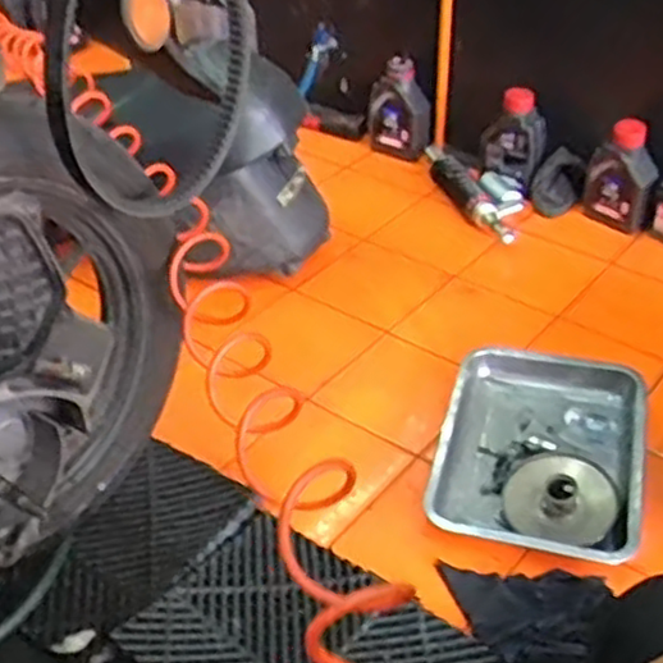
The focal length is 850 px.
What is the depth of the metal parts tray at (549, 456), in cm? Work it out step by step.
Edges: (437, 438), (644, 476)
True span ≈ 27.9 cm
Span in pixels = √((644 − 437)² + (476 − 438)²) = 210 px
Distance from the camera = focal length × true span ÷ span in pixels = 850 × 27.9 ÷ 210 = 112.9 cm
